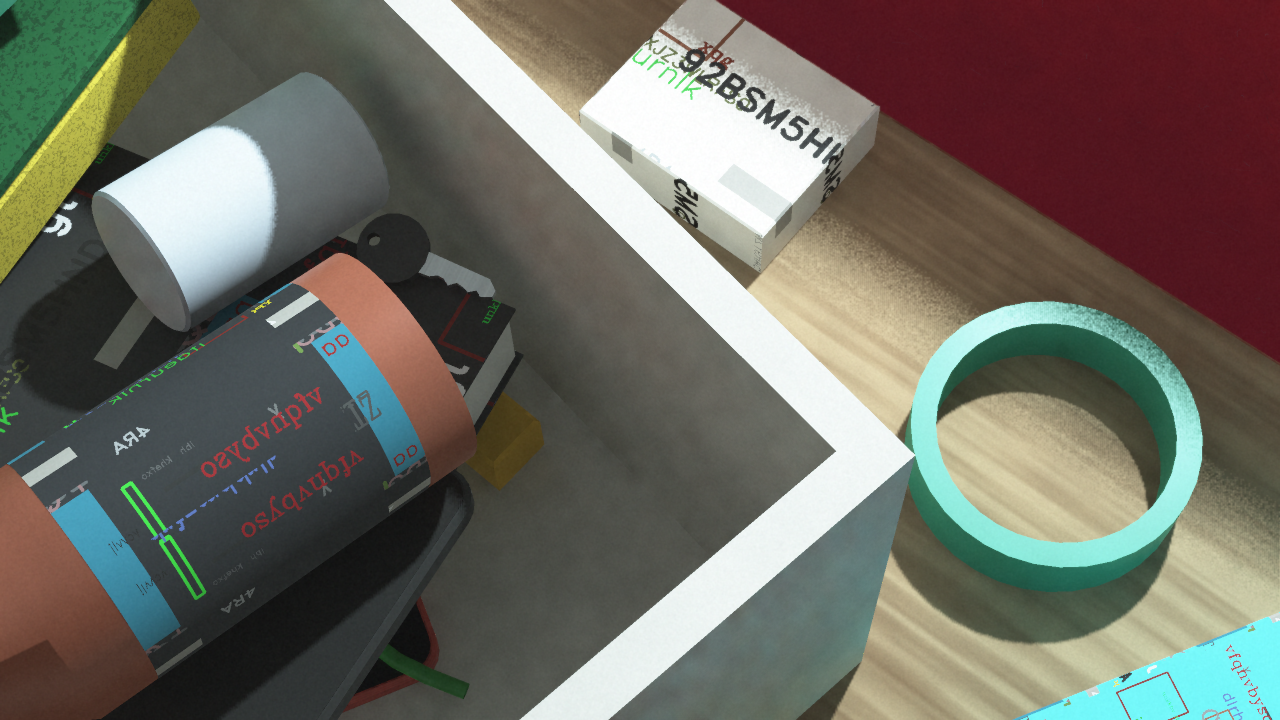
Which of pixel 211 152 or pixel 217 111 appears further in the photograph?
pixel 217 111

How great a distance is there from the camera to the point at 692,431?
543 millimetres

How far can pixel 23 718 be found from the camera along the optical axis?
455mm

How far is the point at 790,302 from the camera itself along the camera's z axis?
0.662 m

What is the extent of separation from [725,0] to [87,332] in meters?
0.543

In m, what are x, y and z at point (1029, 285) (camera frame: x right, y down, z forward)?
(0.134, -0.026, 0.662)

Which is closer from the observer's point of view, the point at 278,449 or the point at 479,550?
the point at 278,449

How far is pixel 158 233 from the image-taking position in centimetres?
52.8

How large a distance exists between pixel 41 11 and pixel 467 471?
0.196m

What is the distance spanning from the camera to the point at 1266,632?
1.759 feet

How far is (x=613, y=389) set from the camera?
0.583m

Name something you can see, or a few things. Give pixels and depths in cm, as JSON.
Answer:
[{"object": "box", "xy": [730, 129], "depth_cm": 66.1}, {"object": "cube", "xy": [506, 442], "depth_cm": 61.6}]

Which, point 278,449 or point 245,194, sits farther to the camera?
point 245,194

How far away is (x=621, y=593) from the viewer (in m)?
0.616

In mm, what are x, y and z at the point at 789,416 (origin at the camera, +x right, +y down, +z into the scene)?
(36, 14, 466)

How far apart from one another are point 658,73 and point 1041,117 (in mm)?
308

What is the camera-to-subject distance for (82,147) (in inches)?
22.57

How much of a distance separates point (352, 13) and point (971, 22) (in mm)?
426
